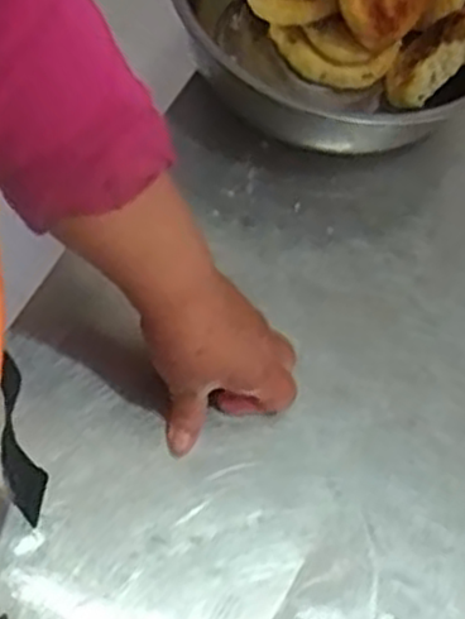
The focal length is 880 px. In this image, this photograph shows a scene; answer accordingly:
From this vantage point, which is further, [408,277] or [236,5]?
[236,5]

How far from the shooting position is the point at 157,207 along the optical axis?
17.97 inches

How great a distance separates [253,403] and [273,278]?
4.27 inches

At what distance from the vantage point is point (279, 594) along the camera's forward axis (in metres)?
0.56

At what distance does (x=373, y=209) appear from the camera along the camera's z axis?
27.65 inches

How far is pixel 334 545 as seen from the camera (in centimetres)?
58.1

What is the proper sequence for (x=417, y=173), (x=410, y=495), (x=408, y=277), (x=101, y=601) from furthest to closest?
(x=417, y=173), (x=408, y=277), (x=410, y=495), (x=101, y=601)

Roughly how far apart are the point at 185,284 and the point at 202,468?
14.4 cm

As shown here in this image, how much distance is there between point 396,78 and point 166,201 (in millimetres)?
342

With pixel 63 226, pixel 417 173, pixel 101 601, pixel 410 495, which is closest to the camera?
pixel 63 226

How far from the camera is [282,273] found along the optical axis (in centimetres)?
65.4

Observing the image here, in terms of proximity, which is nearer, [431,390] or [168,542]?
[168,542]

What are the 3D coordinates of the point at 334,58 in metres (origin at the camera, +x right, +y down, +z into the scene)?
(0.086, -0.210, 0.718)

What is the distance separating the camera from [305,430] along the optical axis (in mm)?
606

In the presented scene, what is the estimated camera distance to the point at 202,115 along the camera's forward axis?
0.71 m

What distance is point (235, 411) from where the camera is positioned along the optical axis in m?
0.59

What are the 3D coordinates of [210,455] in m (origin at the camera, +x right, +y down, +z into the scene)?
(-0.015, 0.094, 0.588)

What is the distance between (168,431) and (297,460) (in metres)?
0.09

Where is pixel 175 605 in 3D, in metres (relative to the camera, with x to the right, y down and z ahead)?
(-0.034, 0.175, 0.546)

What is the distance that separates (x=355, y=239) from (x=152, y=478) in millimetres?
240

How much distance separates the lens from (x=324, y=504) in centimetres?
59.2

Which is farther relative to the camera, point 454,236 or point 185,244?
point 454,236

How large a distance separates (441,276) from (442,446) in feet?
0.43
